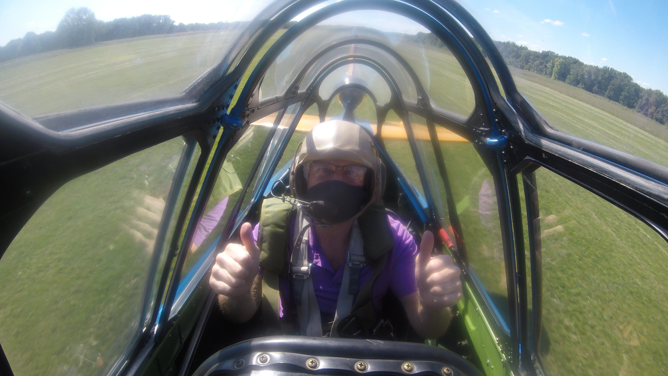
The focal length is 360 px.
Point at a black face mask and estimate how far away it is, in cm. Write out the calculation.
Pixel: (334, 200)
Edges: (306, 200), (368, 197)
Size in the image = sqrt((368 - 306)^2 + (200 - 197)^2) = 62 px
Physical size: about 14.7 cm
Distance from the camera = focal length * physical size / size in the image = 360 * 14.7 / 62 = 85.4 cm
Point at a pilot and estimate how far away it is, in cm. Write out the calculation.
Pixel: (334, 250)
Edges: (242, 230), (458, 278)
Size in the image = sqrt((458 - 242)^2 + (278 - 230)^2) = 221 px
Physical size: about 55.4 cm
Distance from the camera = focal length * physical size / size in the image = 360 * 55.4 / 221 = 90.2 cm
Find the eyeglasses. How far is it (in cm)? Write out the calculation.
Pixel: (345, 172)
Edges: (310, 168), (363, 175)
Size in the image = sqrt((363 - 310)^2 + (175 - 168)^2) = 53 px
Physical size: about 13.4 cm
Distance from the camera = focal length * physical size / size in the image = 360 * 13.4 / 53 = 91.0 cm
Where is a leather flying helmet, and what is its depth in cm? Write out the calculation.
Pixel: (339, 149)
Edges: (298, 149), (383, 165)
Size in the image = sqrt((383 - 298)^2 + (165 - 149)^2) = 86 px
Physical size: about 22.1 cm
Distance from the camera = focal length * physical size / size in the image = 360 * 22.1 / 86 = 92.5 cm
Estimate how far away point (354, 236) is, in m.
0.944
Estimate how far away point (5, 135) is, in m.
0.372
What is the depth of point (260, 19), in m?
0.851
